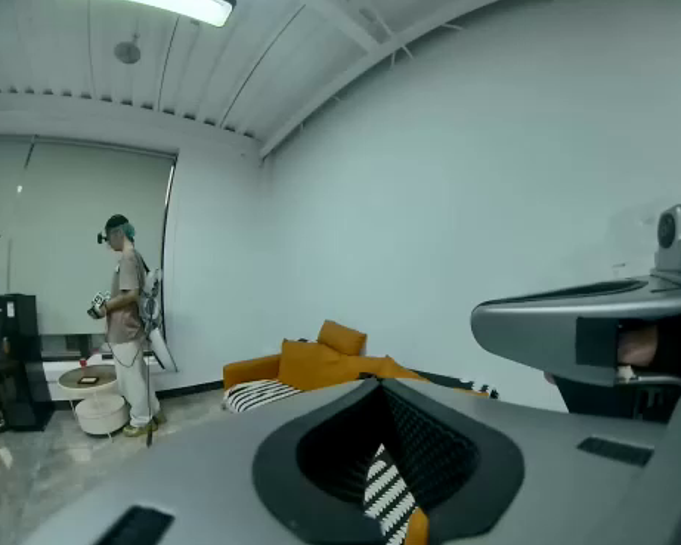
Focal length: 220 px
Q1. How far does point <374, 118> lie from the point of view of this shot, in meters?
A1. 1.62 m, roughly.

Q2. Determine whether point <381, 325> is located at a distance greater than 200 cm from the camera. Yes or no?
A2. no

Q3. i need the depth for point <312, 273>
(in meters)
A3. Estimated at 2.03 m.

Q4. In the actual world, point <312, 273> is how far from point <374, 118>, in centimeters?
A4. The distance is about 144 cm.

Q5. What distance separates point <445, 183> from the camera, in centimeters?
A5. 115 cm, roughly.

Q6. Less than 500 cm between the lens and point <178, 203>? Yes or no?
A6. yes

